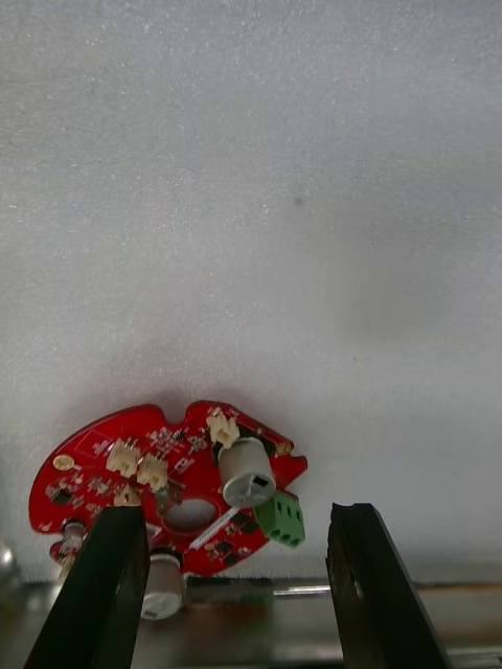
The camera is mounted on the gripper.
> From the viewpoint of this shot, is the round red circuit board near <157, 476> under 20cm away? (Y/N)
Y.
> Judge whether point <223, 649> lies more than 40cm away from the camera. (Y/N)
N.
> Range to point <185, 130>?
10.9cm.
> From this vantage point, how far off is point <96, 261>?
11.9cm.
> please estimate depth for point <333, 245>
12.3cm.
